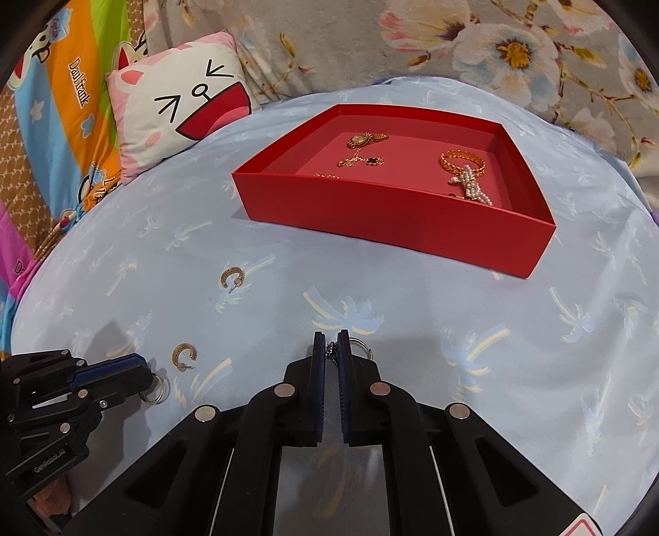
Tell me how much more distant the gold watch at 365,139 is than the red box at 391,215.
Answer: 14.0 cm
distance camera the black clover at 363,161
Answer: 27.5 cm
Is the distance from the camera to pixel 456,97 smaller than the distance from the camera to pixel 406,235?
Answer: No
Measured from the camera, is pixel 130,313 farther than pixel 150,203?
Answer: No
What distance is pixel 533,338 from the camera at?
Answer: 11.8 cm
